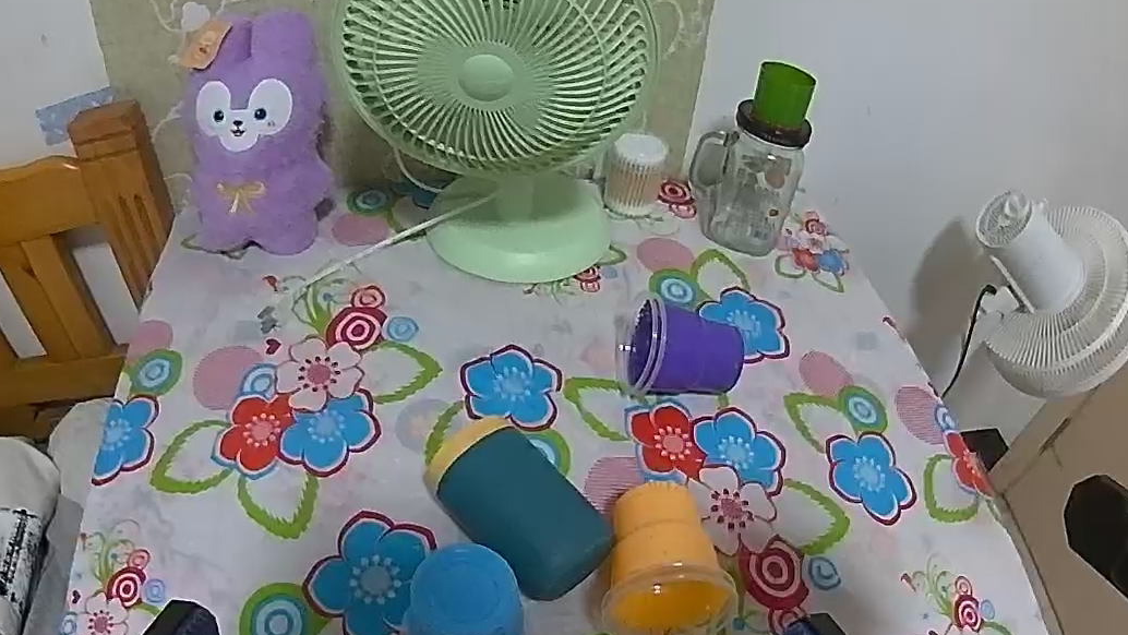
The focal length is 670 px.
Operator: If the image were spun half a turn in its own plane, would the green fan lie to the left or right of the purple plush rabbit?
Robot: left
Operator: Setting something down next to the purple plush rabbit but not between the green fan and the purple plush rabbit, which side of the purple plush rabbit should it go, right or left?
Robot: left
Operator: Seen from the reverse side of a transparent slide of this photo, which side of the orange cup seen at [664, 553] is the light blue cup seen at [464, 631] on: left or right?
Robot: right
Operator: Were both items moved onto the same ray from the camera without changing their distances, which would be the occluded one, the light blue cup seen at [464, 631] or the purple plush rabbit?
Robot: the purple plush rabbit
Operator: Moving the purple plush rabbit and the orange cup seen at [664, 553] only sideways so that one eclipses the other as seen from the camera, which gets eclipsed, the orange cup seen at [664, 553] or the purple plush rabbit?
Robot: the purple plush rabbit
